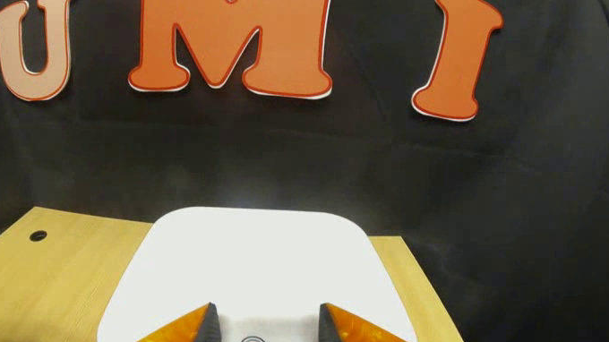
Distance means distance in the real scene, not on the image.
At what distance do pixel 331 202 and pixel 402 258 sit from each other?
10.05 inches

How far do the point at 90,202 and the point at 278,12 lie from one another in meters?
0.670

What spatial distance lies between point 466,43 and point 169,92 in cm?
54.1

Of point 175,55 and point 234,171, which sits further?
point 234,171

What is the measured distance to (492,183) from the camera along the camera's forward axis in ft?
1.960

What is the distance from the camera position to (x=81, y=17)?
0.320 metres

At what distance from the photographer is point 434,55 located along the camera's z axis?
1.396 feet

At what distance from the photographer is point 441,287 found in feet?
2.390

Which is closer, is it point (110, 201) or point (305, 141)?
point (305, 141)

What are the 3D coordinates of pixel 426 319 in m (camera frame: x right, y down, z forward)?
(0.258, 0.325, 0.462)

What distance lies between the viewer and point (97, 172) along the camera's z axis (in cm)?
53.3

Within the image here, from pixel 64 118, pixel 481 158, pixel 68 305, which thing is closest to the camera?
pixel 68 305

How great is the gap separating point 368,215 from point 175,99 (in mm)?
500

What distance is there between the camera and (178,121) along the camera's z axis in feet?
1.571

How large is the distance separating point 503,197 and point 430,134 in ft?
0.957

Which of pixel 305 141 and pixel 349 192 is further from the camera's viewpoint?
pixel 349 192

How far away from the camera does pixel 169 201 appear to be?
1.962 ft

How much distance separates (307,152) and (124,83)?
1.226 ft

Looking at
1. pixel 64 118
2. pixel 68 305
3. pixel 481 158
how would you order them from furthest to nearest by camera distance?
pixel 481 158 → pixel 64 118 → pixel 68 305

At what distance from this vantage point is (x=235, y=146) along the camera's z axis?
521mm

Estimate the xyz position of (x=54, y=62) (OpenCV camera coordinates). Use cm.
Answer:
(-47.8, -26.4, 35.9)

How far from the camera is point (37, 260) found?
40.3cm

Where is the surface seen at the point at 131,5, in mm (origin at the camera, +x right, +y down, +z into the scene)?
(-269, -323, 331)
